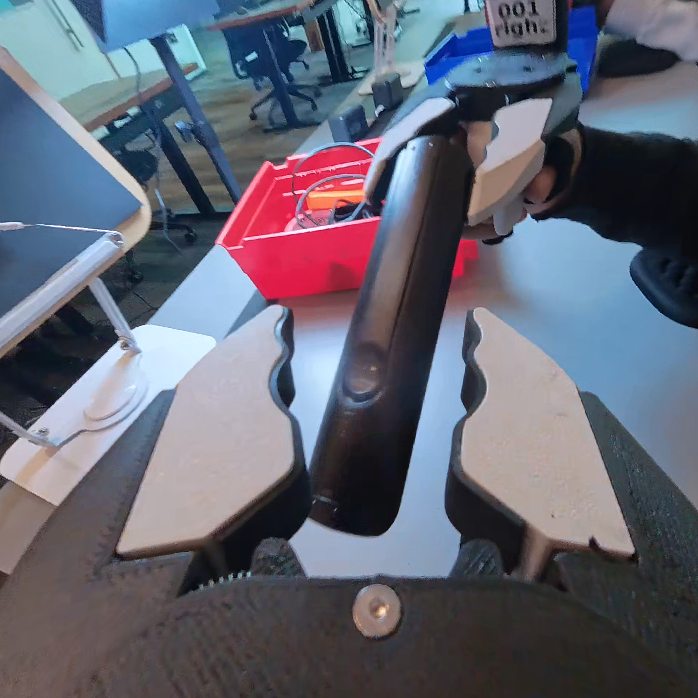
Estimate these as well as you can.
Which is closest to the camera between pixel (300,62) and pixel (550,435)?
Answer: Pixel (550,435) is the nearer one.
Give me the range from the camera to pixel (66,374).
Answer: 181.6 centimeters or so.
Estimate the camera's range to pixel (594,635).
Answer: Somewhere near 4.7 centimeters.
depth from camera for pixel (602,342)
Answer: Pixel (602,342) sits about 35.6 centimeters away.
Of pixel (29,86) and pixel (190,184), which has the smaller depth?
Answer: Pixel (29,86) is in front.
